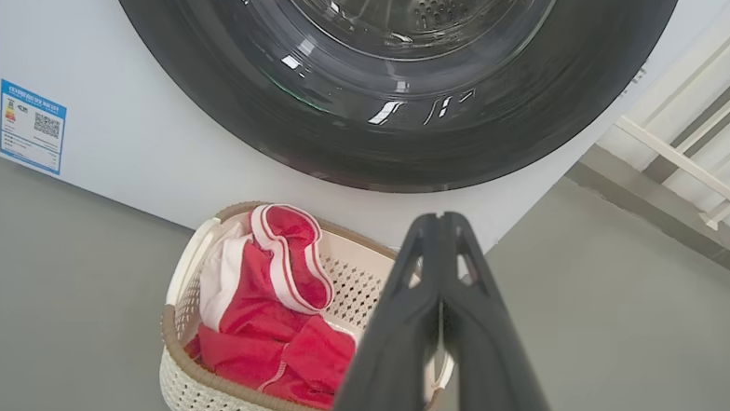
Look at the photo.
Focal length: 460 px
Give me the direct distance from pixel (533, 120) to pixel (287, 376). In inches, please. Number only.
12.9

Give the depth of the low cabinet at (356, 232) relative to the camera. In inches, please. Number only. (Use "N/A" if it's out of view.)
N/A

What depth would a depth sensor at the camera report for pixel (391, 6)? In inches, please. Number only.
17.9

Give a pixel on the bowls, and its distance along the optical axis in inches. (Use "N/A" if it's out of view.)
N/A

